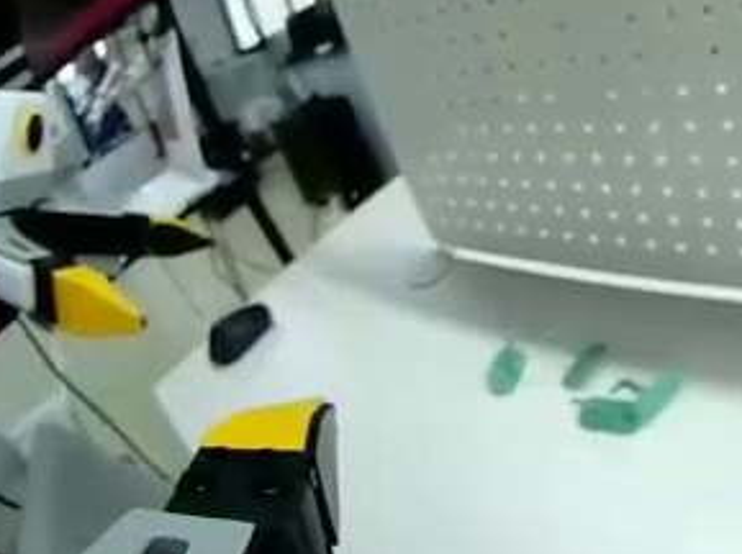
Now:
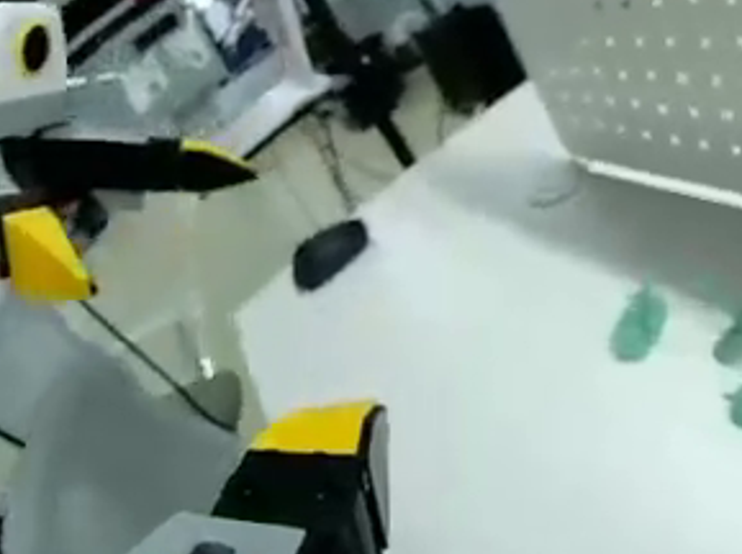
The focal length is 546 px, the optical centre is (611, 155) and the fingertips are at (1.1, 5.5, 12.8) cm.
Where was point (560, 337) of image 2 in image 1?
[444, 386]
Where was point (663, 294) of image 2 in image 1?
[523, 348]
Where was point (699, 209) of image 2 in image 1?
[548, 283]
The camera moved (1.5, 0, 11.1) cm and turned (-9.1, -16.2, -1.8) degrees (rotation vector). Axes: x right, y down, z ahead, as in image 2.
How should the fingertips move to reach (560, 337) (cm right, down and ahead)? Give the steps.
Same point in image 1: (444, 386)
Lens distortion: too large to triangulate
Estimated depth ≈ 32.9 cm
Right of the camera ≈ -3.2 cm
Down from the camera ≈ 11.5 cm
Offset = (right, down, depth) - fingertips = (-3.2, 11.5, 32.9) - (1.1, 5.5, 12.8) = (-4.3, 6.0, 20.1) cm
If I closed now, would that point be between the fingertips? no
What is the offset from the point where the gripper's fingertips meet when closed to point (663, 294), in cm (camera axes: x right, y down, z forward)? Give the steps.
Same point in image 1: (523, 348)
Lens distortion: too large to triangulate
Estimated depth ≈ 33.0 cm
Right of the camera ≈ 3.2 cm
Down from the camera ≈ 8.7 cm
Offset = (right, down, depth) - fingertips = (3.2, 8.7, 33.0) - (1.1, 5.5, 12.8) = (2.1, 3.2, 20.2) cm
If I closed now, would that point be between the fingertips? no
